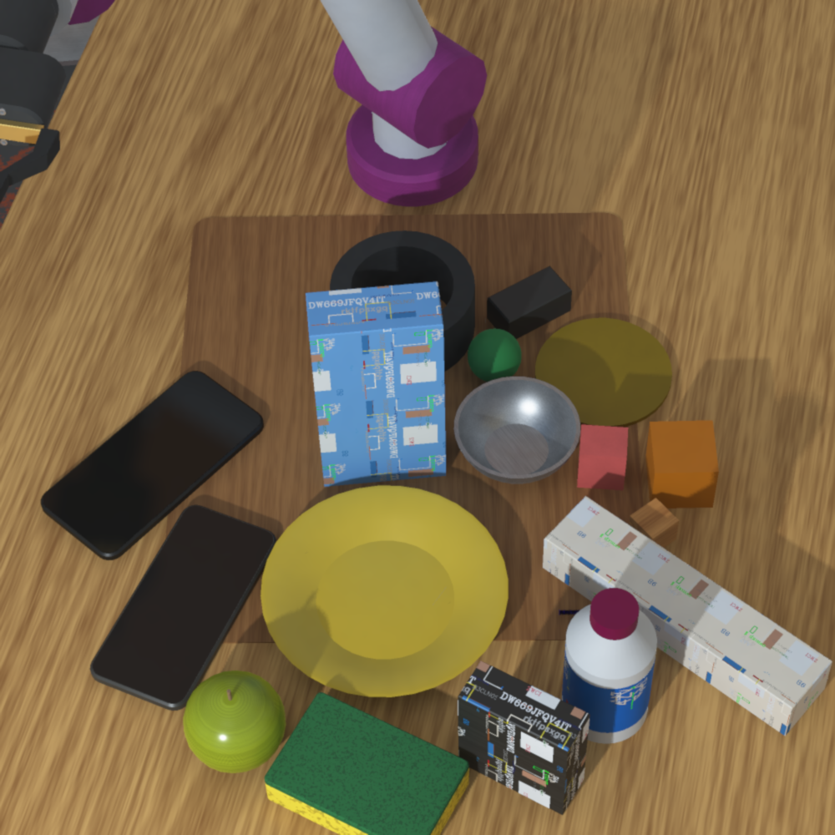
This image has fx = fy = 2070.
range to the bowl at (517, 429): 1.50 metres.
range to the block at (529, 303): 1.54 metres.
the bowl at (517, 429) to the phone at (151, 464) straight line: 0.26 metres.
the phone at (151, 464) distance to camera: 1.49 metres.
the cube at (655, 523) range from camera: 1.43 metres.
3D distance between the block at (529, 303) and the cube at (655, 523): 0.21 metres.
farther target (pixel (88, 200), pixel (426, 646)): Pixel (88, 200).
